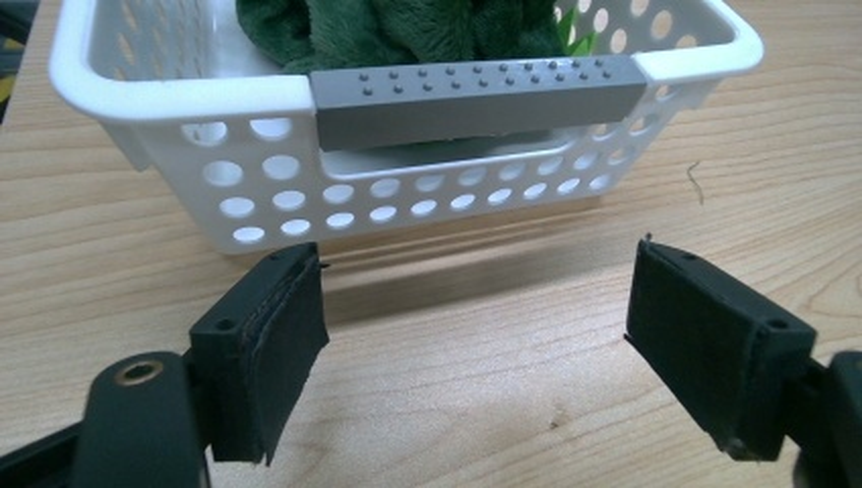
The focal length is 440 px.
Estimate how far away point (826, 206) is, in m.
0.200
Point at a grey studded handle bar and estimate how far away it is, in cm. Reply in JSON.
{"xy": [478, 96], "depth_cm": 9.5}
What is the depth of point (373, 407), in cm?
13.0
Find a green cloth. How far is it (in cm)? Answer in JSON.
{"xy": [407, 31], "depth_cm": 13.1}
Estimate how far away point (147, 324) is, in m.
0.134
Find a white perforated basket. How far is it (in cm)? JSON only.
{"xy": [407, 204], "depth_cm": 14.5}
